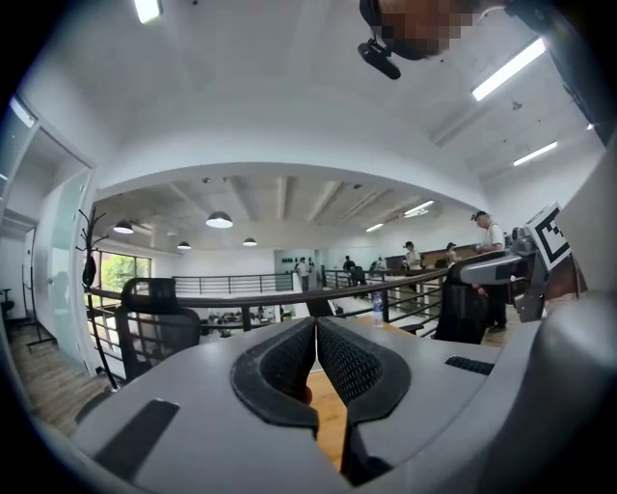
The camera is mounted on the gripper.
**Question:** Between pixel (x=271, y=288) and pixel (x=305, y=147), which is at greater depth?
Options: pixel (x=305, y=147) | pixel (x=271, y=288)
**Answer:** pixel (x=271, y=288)

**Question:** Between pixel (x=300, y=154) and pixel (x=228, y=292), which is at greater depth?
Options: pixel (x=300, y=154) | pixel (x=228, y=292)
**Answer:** pixel (x=228, y=292)

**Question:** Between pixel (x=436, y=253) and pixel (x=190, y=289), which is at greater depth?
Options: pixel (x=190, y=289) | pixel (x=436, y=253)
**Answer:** pixel (x=190, y=289)

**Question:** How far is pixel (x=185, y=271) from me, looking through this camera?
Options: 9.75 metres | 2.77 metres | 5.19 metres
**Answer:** 5.19 metres

